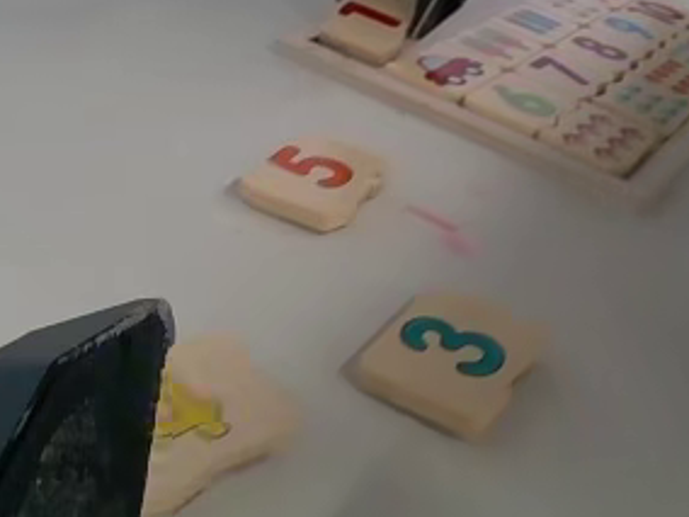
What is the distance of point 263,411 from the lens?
6.56 inches

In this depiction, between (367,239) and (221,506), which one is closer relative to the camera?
(221,506)

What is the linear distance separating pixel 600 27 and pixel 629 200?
0.14m

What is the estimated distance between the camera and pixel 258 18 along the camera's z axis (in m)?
0.32

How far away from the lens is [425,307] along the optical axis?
200 mm

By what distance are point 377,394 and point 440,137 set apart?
0.11 m

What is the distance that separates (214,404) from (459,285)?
70 millimetres

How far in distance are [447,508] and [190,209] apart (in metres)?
0.10

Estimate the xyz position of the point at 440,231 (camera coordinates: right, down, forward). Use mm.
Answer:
(23, -7, 229)

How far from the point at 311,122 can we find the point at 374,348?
0.10 metres

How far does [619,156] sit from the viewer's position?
0.911 feet

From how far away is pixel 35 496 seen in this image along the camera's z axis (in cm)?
7.0

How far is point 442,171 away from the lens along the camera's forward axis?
254 mm

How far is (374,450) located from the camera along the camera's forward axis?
165mm

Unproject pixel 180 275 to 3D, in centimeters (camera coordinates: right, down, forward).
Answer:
(-3.3, 0.3, 19.6)

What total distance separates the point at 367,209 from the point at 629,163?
0.09m

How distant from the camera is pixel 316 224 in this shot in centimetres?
22.0

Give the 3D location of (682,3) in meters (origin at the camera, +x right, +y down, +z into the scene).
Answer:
(0.159, -0.120, 0.435)

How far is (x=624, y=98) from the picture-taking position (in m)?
0.31
